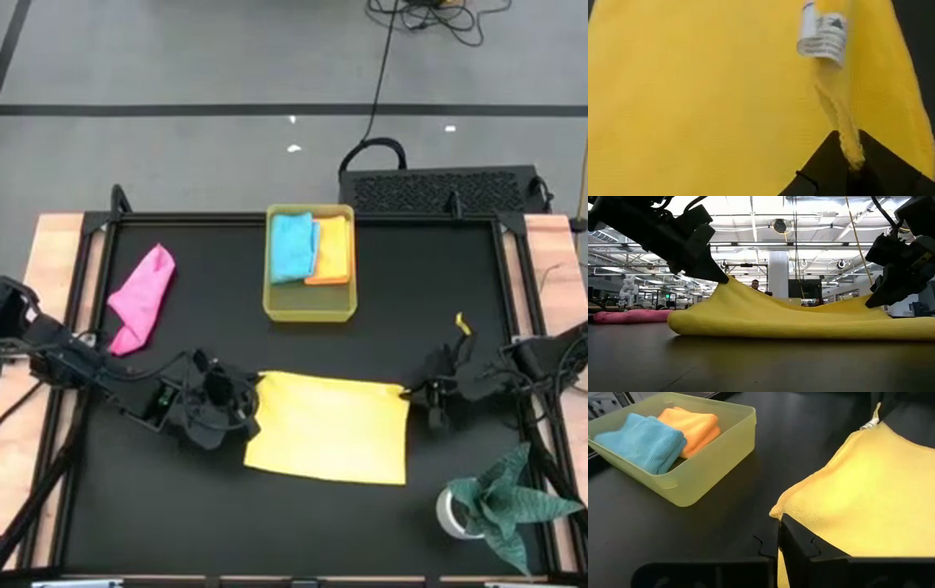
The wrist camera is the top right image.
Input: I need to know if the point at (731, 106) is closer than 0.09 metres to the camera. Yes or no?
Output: no
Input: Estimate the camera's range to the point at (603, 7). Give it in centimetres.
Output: approximately 26.0 centimetres
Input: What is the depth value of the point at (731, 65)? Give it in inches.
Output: approximately 7.5 inches
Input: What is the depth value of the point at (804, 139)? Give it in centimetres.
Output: approximately 15.1 centimetres
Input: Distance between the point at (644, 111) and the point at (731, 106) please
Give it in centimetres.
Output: approximately 5.4 centimetres
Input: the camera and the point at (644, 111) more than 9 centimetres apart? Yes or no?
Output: yes
